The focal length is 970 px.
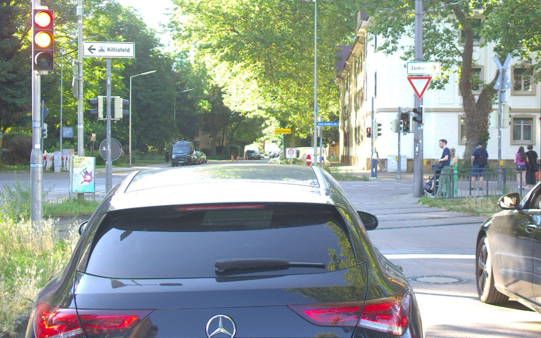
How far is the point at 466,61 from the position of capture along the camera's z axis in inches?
1905

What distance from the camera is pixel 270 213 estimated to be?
406 centimetres

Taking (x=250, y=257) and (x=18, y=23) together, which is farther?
(x=18, y=23)

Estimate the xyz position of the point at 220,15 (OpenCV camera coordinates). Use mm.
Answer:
(-3300, -10140, 65834)

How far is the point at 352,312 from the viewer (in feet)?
12.1

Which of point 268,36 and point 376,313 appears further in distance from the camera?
point 268,36

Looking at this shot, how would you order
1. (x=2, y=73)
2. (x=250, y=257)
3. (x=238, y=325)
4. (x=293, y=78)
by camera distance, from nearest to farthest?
(x=238, y=325), (x=250, y=257), (x=2, y=73), (x=293, y=78)

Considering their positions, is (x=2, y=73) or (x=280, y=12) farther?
(x=280, y=12)

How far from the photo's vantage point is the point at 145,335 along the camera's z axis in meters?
3.60

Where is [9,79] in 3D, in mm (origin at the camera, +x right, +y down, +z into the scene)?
(-15592, -5173, 58099)

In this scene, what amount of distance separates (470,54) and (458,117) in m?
11.5

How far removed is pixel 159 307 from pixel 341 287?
729mm

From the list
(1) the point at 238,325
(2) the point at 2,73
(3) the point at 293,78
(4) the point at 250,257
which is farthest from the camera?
(3) the point at 293,78

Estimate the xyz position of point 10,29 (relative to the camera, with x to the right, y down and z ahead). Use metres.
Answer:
(-16.48, -8.64, 61.66)

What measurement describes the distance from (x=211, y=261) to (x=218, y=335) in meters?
0.33

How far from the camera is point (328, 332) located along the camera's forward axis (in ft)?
12.2

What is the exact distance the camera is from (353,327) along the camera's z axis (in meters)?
3.72

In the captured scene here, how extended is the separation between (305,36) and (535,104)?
596 inches

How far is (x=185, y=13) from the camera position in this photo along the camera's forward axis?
66.7 m

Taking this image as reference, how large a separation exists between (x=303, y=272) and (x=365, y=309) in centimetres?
29

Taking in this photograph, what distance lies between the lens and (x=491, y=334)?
7.82 metres

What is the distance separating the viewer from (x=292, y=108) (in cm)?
6290

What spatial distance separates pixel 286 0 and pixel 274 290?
199 feet
